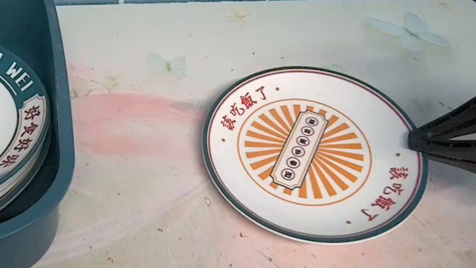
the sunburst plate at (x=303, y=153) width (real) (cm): 18
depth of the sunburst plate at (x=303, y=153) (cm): 35
